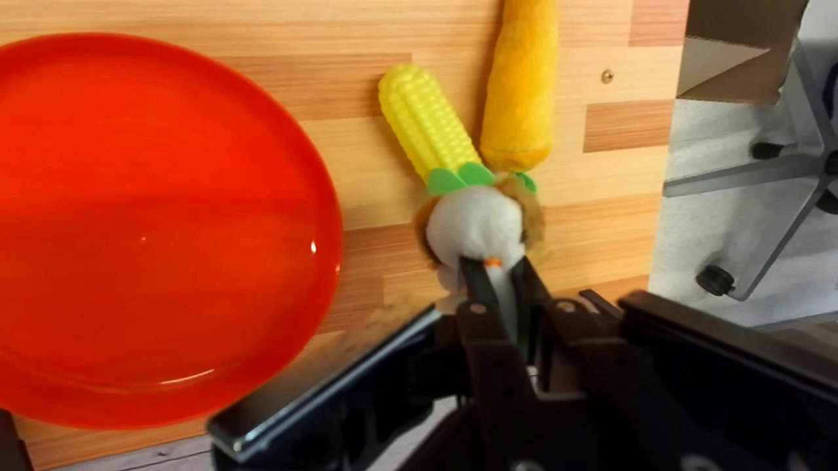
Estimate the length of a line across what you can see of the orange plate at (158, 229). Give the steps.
Actual size ≈ 18.2 cm
Edge pixels: (171, 46), (171, 423)
Size in pixels = 423 − 46 = 377 px
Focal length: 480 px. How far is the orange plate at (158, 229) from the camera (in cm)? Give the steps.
Distance = focal length × actual size ÷ size in pixels = 480 × 18.2 ÷ 377 = 23.2 cm
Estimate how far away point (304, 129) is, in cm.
24.0
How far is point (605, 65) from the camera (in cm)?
27.8
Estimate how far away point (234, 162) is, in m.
0.231
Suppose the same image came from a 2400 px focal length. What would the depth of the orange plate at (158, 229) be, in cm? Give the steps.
Distance = focal length × actual size ÷ size in pixels = 2400 × 18.2 ÷ 377 = 115.9 cm
